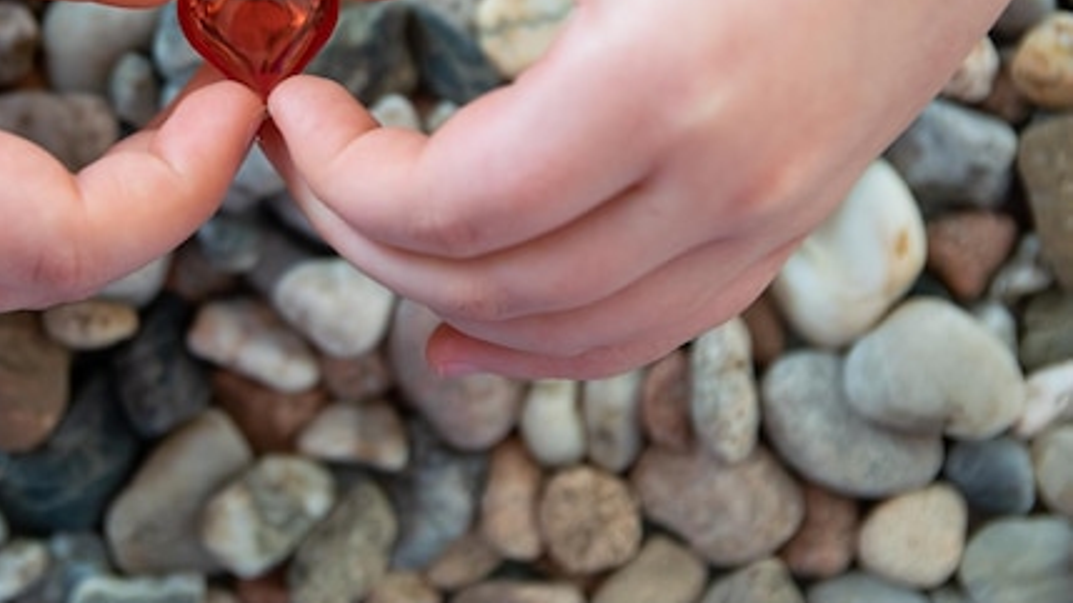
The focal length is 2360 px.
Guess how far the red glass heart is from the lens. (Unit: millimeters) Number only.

410

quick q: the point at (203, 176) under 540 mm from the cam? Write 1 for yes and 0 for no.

1

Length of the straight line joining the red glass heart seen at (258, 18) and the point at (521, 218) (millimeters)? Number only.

63

